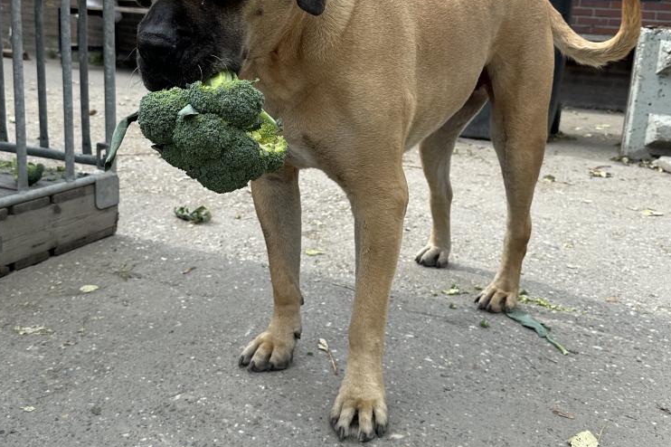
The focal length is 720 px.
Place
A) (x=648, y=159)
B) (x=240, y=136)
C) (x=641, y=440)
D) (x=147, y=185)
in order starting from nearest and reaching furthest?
1. (x=240, y=136)
2. (x=641, y=440)
3. (x=147, y=185)
4. (x=648, y=159)

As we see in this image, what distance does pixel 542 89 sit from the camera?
346 cm

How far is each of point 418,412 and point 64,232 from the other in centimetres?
223

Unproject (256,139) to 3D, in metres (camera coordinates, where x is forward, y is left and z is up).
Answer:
(2.18, 0.24, 0.26)

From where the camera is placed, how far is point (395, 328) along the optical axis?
332cm

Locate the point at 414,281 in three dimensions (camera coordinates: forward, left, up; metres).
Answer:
(3.92, -0.43, -0.32)

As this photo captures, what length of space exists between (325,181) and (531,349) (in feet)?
9.31

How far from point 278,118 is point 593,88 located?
8214 mm

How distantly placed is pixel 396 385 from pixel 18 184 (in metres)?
2.17

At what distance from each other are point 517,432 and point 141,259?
7.31 ft

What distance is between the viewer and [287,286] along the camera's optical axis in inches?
116

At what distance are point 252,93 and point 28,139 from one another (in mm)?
5043

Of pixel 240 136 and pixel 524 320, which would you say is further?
pixel 524 320

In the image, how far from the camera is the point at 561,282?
4028 mm

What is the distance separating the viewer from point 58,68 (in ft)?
37.6

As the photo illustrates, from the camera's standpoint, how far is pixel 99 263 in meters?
3.80

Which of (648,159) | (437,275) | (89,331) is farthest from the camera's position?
(648,159)

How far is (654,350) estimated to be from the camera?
3.28 meters

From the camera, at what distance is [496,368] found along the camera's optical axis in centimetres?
302

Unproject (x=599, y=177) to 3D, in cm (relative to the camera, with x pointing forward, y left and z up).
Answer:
(635, -230, 40)

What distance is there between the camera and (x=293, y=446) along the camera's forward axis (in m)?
2.39

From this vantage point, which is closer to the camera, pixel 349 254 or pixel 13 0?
pixel 13 0
